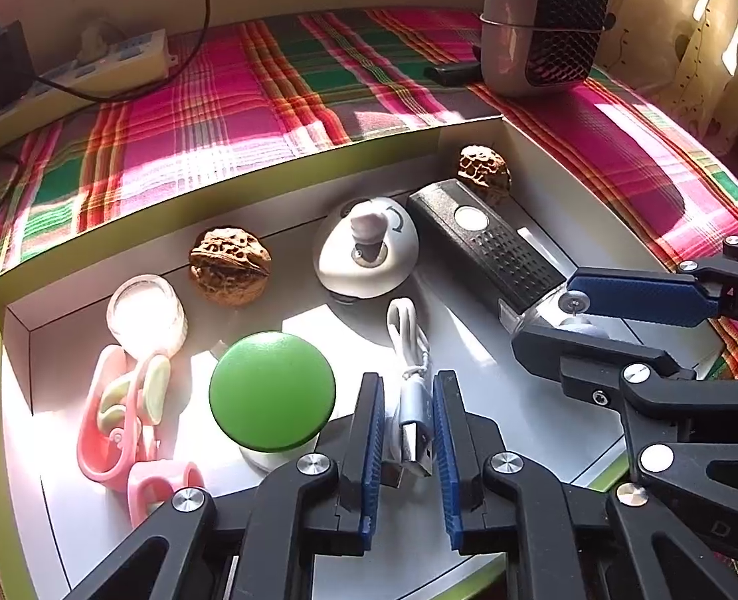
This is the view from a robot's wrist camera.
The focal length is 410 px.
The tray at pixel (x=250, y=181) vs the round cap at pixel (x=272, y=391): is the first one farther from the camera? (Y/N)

Y.

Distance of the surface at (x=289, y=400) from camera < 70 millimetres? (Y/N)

N.

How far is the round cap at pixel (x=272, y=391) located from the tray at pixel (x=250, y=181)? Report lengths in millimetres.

83 millimetres.

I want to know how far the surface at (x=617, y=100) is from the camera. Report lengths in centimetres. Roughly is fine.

30 centimetres.

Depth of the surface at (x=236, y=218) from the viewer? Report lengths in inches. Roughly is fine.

6 inches.

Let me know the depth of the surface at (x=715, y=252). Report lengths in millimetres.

187 millimetres.

